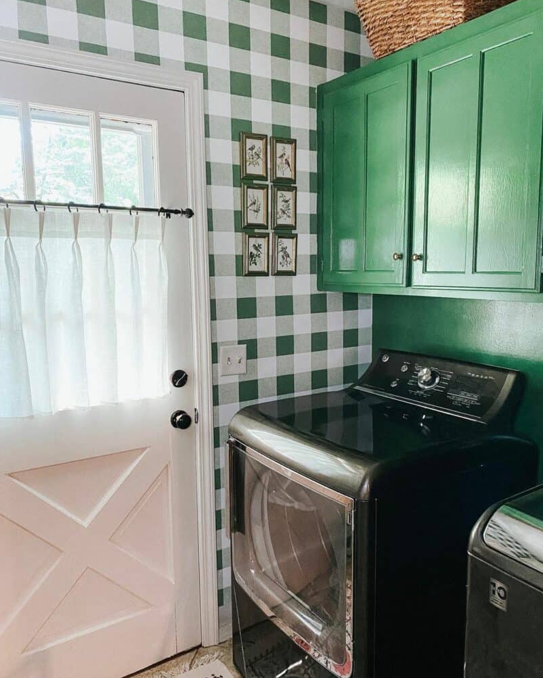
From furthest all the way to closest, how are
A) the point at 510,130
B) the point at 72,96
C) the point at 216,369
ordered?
the point at 216,369 > the point at 72,96 > the point at 510,130

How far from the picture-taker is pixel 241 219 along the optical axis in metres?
2.06

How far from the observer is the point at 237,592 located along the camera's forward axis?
192cm

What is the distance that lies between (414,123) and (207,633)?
2.05 meters

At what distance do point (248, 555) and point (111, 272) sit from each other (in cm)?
108

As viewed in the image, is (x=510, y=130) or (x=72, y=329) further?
(x=72, y=329)

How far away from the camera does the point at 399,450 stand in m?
1.45

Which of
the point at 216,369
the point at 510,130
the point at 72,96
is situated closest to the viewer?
the point at 510,130

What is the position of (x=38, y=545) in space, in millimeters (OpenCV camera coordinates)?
(-783, 696, 1798)

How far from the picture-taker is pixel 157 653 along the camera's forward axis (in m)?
2.05

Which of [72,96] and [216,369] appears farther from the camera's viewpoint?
[216,369]

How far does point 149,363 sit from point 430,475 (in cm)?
102

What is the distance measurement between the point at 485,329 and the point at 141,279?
4.06 ft

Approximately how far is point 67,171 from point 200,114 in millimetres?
520

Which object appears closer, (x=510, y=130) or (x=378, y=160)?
(x=510, y=130)

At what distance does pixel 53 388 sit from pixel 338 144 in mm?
1376

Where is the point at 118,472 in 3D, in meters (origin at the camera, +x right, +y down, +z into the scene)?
(-0.55, 0.48, 1.93)

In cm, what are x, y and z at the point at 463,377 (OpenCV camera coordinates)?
(67, 14, 186)

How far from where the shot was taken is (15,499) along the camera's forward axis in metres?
1.74

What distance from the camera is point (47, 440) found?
5.82 feet

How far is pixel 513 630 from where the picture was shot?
1.07 metres

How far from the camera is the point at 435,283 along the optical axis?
68.6 inches

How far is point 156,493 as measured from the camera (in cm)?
200
